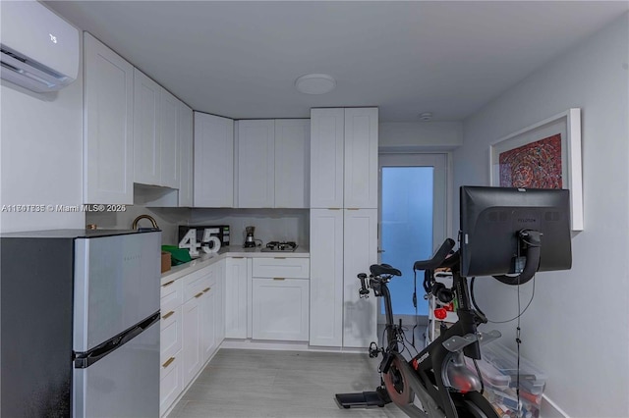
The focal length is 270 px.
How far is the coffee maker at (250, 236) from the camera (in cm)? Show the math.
Edge pixels: (249, 225), (249, 247)
Actual size ≈ 26.2 cm
Apparent size = 247 - 225 = 22 px
Distance = focal length * actual size / apparent size = 270 * 26.2 / 22 = 321.5 cm
